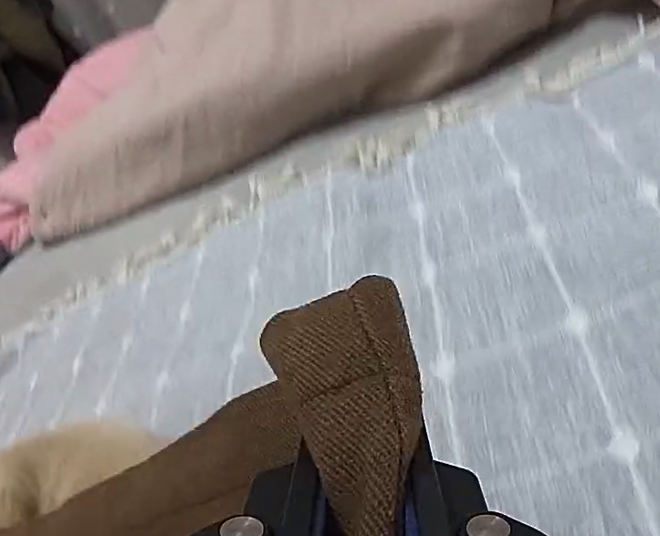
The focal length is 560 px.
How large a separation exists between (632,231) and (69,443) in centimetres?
37.1

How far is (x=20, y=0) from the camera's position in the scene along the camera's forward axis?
1.75m

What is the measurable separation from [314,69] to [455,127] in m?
0.16

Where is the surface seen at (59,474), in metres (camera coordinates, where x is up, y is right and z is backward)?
(-0.132, -0.175, -0.310)

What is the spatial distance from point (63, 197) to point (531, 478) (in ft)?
2.49

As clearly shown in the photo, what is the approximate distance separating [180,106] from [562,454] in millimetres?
544

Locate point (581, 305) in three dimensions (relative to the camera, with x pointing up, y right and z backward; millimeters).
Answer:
(-19, 123, -254)

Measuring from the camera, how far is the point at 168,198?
66.6 cm

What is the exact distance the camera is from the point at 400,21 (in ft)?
1.59

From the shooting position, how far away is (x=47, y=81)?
6.473 feet

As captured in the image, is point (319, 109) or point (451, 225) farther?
point (319, 109)

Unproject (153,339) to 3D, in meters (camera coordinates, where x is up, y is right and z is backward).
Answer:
(-0.058, -0.143, -0.434)

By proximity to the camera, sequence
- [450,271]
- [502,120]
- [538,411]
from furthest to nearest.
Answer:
[502,120]
[450,271]
[538,411]

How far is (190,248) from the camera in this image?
51.6 cm

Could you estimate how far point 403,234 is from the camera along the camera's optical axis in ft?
1.21

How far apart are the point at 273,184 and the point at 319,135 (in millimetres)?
79

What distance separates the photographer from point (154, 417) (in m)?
0.36

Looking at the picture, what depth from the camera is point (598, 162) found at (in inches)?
12.68

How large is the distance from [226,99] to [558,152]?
35.5 centimetres

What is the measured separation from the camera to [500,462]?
8.63 inches

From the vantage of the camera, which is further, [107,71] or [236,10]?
[107,71]

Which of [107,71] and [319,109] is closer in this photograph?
[319,109]

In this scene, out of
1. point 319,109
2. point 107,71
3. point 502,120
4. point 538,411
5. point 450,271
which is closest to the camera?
point 538,411
